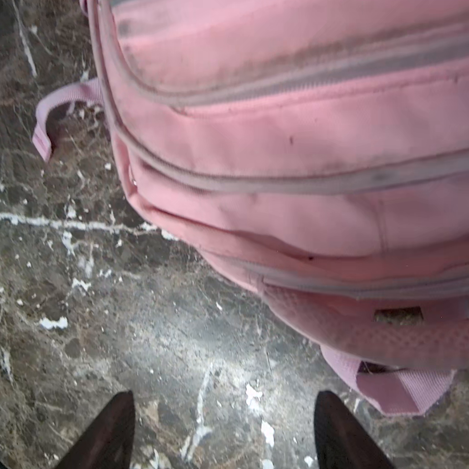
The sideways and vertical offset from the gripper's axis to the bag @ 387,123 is 0.063 meters to the right and 0.070 meters up.
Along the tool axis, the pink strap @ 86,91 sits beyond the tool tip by 0.212 meters.
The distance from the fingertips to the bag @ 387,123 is 0.109 meters.
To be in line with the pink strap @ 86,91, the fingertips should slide 0.108 meters to the left.
